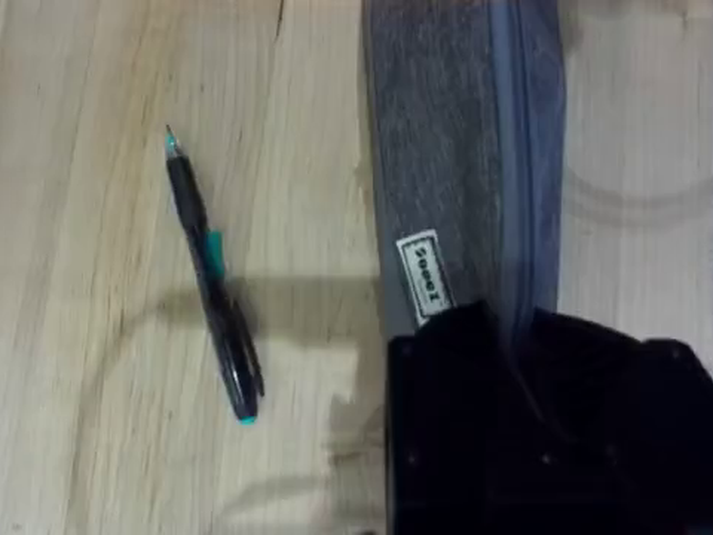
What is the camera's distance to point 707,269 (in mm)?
264

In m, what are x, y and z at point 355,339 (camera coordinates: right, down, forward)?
(0.000, 0.035, 0.260)

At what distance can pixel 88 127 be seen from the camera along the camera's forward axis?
27.4cm

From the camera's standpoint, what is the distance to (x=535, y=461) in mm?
117

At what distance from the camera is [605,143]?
273 millimetres

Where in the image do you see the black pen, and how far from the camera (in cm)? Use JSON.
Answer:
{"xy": [213, 278], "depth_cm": 25.7}

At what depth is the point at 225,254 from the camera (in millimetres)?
265

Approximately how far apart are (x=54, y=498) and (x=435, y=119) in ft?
0.777

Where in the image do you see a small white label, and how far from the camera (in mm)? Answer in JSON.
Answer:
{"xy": [424, 278], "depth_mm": 199}

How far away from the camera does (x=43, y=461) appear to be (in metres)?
0.253

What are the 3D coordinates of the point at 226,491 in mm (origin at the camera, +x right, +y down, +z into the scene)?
(-60, 103, 251)

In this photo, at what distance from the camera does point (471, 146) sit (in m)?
0.179

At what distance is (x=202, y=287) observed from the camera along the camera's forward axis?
257mm

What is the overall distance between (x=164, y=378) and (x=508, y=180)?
0.598 feet

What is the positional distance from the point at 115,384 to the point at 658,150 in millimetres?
291

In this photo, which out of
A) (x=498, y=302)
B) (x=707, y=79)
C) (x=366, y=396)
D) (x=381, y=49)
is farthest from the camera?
(x=707, y=79)

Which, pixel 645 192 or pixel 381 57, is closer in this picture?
pixel 381 57

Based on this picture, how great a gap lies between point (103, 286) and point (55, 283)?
0.074 ft

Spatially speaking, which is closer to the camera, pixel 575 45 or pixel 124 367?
pixel 124 367
